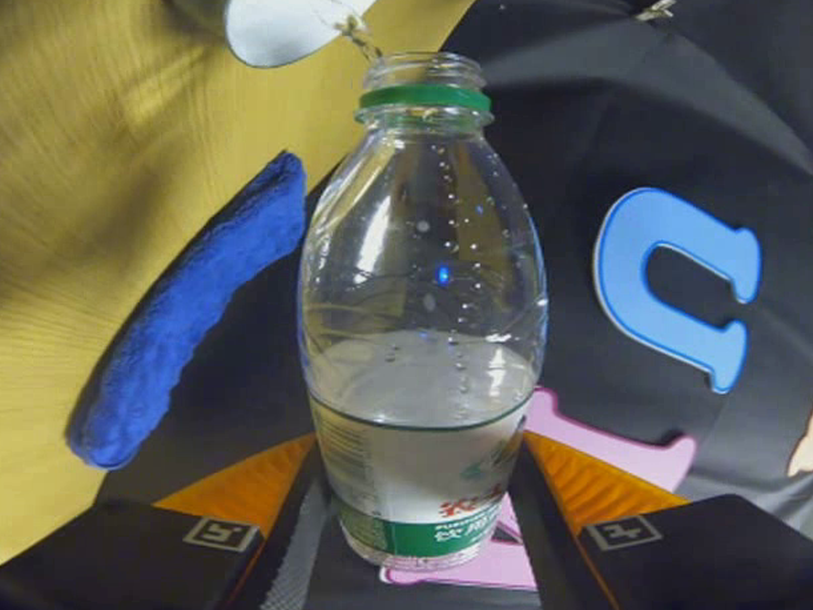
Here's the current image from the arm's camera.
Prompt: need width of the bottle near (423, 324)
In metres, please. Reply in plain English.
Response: The real width of the bottle near (423, 324) is roughly 0.063 metres.

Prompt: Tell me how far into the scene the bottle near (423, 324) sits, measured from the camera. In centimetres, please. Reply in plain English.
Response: The bottle near (423, 324) appears at a camera distance of 8.9 centimetres.

